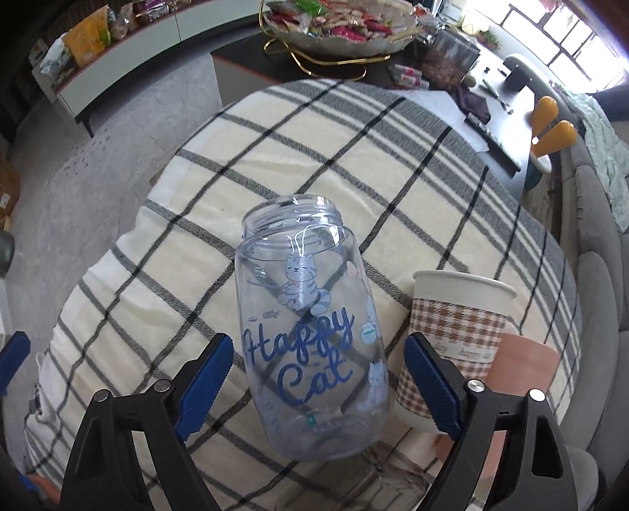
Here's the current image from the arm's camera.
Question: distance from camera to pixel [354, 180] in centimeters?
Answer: 18.1 centimeters

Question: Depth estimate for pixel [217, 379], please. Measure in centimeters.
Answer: 9.2 centimeters

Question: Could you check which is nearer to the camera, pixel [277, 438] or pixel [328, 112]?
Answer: pixel [277, 438]

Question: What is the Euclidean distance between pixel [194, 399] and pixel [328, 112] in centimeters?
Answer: 23.9 centimeters

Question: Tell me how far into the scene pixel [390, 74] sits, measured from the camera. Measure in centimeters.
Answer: 34.7 centimeters

